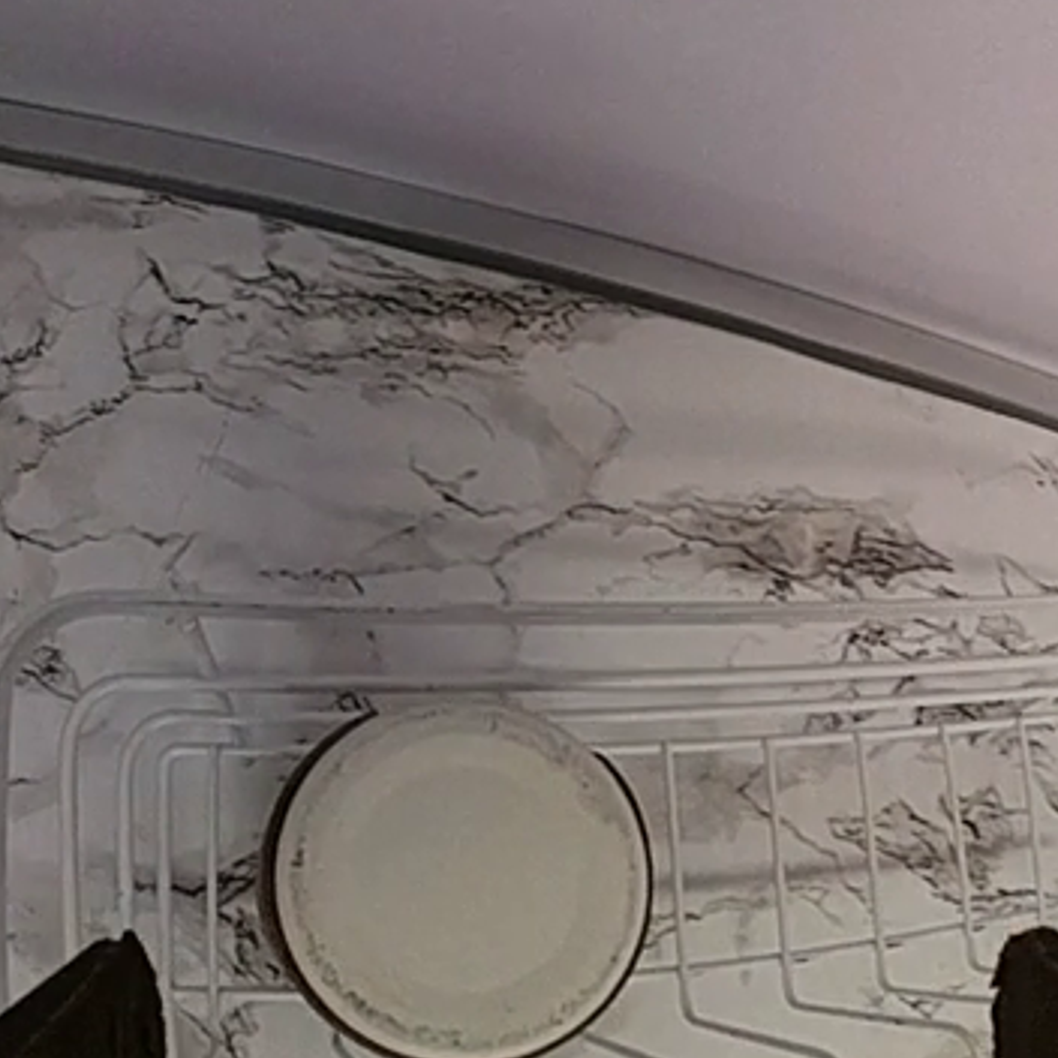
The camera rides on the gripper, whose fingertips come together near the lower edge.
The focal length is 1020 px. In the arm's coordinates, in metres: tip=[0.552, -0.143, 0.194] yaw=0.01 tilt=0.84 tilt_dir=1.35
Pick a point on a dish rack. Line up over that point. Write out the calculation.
Dish rack: pixel (879, 782)
Going straight down, the gripper lands at: (475, 960)
Gap right in the picture ~ 0.142 m
Gap up in the picture ~ 0.040 m
Picture right, in the arm's axes = (cos(yaw), sin(yaw)) = (cos(0.01), sin(0.01)) = (1.000, 0.010)
Picture up, in the arm's axes = (-sin(yaw), cos(yaw)) = (-0.010, 1.000)
Move = gap right * picture right + gap up * picture up = 0.142 * (1.000, 0.010) + 0.040 * (-0.010, 1.000) = (0.142, 0.041) m
Target = tip + move = (0.552, -0.143) + (0.142, 0.041) = (0.694, -0.102) m
Length of the move = sqrt(0.142**2 + 0.041**2) = 0.148 m
Lined up before the move (within 0.02 m)? 0.148 >= 0.02, so no
